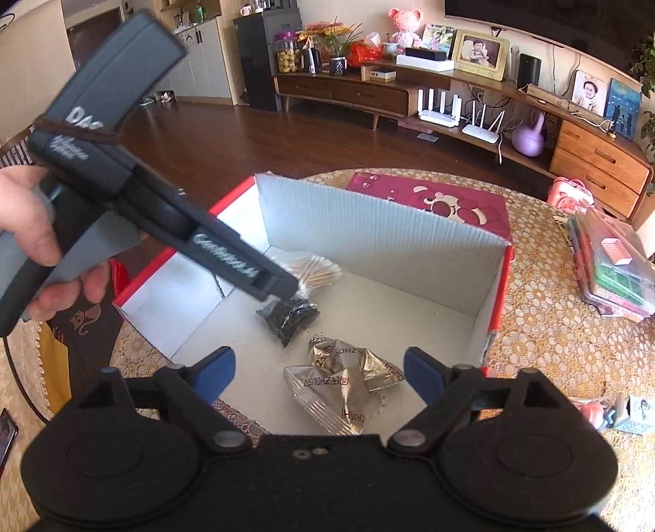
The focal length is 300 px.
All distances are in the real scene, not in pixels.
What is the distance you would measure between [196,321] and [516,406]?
33.1 cm

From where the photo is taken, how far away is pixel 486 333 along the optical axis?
186 millimetres

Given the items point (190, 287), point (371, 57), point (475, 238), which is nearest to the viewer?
point (475, 238)

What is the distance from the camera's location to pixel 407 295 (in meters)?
0.33

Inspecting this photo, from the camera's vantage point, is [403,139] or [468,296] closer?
[468,296]

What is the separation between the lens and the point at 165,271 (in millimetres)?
269

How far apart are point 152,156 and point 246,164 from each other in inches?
44.08

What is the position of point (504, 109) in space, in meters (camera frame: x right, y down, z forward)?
(1.020, -0.967, 1.293)

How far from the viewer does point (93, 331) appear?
795 mm

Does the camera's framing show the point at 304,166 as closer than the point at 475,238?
No

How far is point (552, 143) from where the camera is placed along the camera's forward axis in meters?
1.16

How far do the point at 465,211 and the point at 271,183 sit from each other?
0.896 ft

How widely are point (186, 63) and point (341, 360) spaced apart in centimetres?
386.1

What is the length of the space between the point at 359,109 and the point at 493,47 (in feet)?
3.15

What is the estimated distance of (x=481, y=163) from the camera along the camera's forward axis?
1453 mm

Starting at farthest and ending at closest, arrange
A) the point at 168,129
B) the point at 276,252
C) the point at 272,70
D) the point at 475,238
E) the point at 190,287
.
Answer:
the point at 168,129
the point at 272,70
the point at 276,252
the point at 190,287
the point at 475,238

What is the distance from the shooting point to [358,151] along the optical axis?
5.399ft

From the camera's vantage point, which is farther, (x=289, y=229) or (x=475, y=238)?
(x=289, y=229)

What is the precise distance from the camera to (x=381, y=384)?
249 millimetres

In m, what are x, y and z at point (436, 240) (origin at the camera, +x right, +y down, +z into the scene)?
(0.107, -0.040, 0.271)

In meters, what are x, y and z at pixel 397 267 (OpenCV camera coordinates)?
(0.080, -0.016, 0.320)

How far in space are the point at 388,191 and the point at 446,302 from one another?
215 millimetres

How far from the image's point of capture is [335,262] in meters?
0.36
